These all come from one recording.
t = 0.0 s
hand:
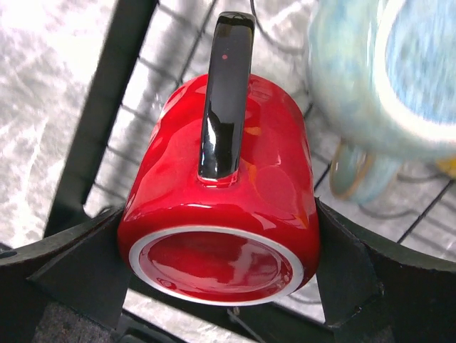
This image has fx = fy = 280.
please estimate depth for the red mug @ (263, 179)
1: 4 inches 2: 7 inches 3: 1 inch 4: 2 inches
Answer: 1
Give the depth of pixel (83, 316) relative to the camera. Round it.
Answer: 3 inches.
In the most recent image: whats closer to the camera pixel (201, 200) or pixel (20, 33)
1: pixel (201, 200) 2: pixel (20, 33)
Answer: 1
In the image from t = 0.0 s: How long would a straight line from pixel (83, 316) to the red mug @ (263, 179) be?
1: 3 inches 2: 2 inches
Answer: 1
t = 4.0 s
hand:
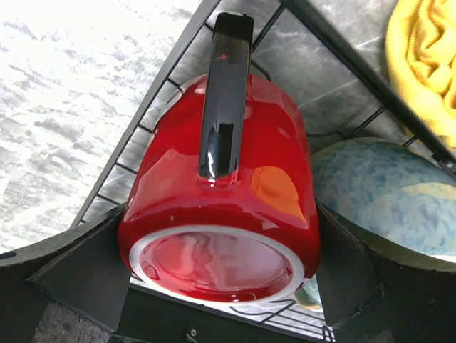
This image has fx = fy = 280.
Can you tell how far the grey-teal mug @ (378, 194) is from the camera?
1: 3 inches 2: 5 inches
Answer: 2
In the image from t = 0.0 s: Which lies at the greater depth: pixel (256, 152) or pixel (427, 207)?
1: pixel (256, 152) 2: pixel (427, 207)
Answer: 2
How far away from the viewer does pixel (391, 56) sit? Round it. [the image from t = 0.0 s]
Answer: 4 inches.
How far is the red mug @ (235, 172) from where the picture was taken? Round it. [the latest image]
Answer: 4 inches.
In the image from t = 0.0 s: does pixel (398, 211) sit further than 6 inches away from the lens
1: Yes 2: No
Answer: 1
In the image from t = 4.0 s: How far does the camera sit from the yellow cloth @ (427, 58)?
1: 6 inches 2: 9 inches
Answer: 1
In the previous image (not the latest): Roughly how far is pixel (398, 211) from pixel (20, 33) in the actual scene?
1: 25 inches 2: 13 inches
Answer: 2
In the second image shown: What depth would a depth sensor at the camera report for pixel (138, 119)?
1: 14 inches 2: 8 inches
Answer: 2
